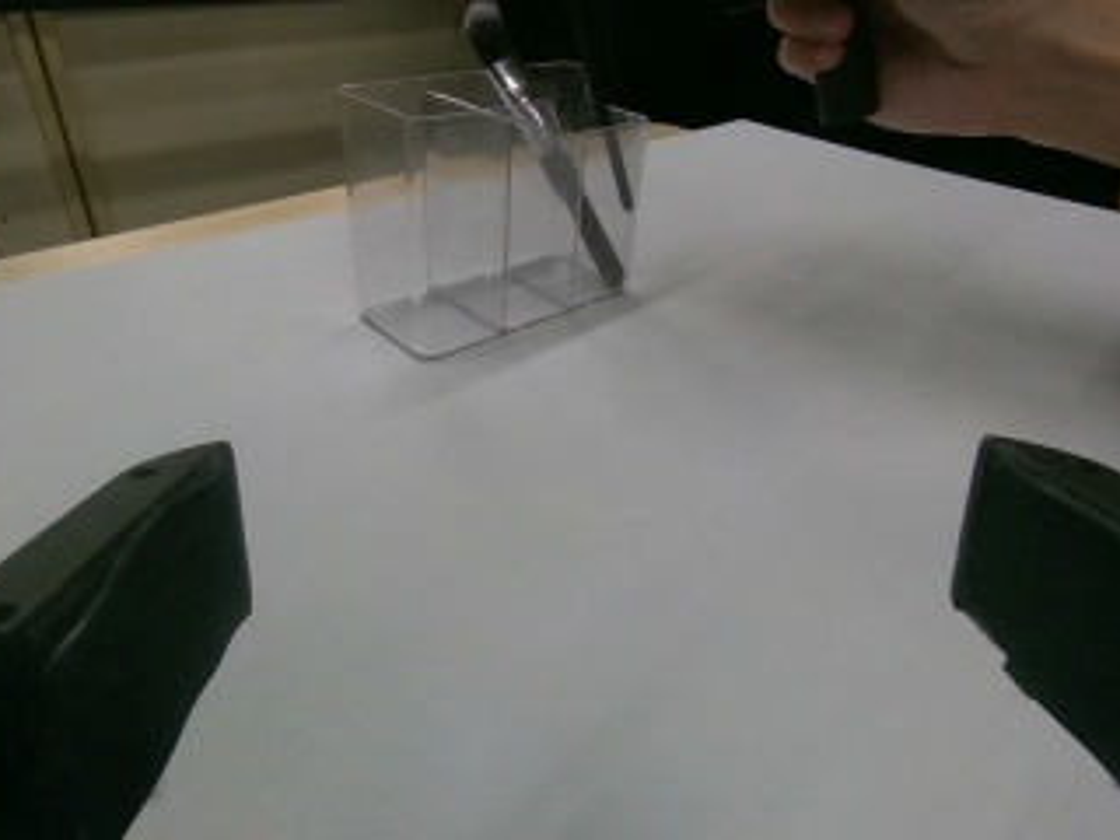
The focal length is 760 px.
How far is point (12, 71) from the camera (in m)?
1.206
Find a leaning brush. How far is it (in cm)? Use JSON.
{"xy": [554, 148], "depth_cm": 31.1}
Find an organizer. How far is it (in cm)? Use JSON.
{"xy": [446, 246], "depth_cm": 30.0}
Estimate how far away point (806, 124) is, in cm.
115.1
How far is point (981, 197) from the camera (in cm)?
53.8
